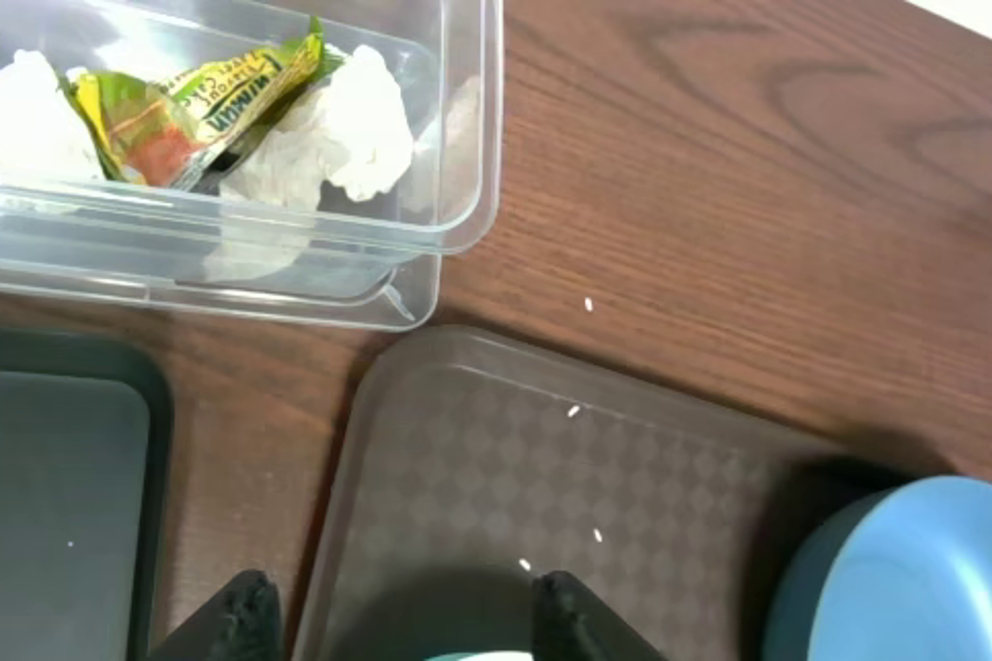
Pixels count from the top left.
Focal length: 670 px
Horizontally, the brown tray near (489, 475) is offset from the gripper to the right.
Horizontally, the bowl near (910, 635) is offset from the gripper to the right.
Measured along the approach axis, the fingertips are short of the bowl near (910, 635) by 0.185 meters.
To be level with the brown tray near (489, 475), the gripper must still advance 0.176 meters.
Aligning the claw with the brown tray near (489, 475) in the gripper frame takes 0.040 meters right and 0.101 meters down.
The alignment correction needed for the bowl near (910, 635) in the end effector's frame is 0.273 meters right and 0.211 meters down.
